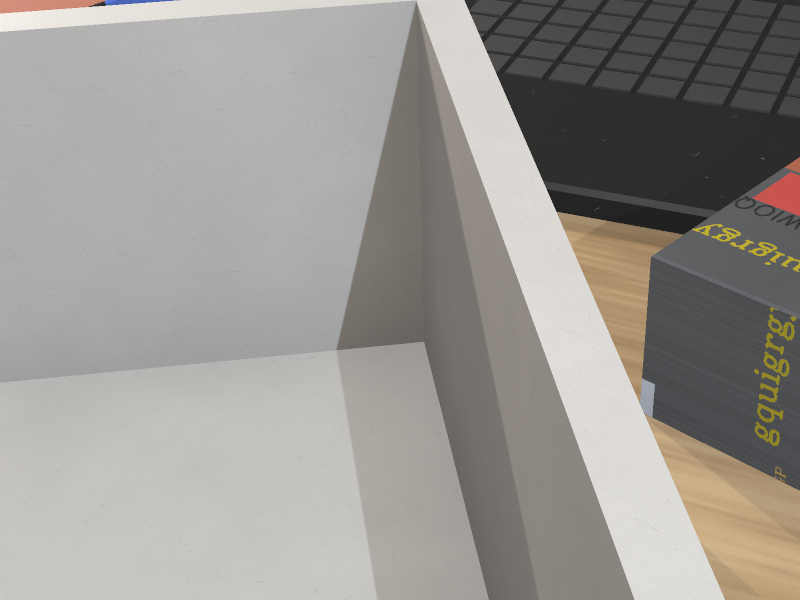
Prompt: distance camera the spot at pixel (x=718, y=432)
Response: Approx. 44.1 cm

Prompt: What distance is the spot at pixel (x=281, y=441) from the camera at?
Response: Approx. 45.0 cm

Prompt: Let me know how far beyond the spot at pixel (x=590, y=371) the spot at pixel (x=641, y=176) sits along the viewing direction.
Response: Approx. 28.5 cm

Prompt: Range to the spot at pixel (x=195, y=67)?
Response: Approx. 43.0 cm

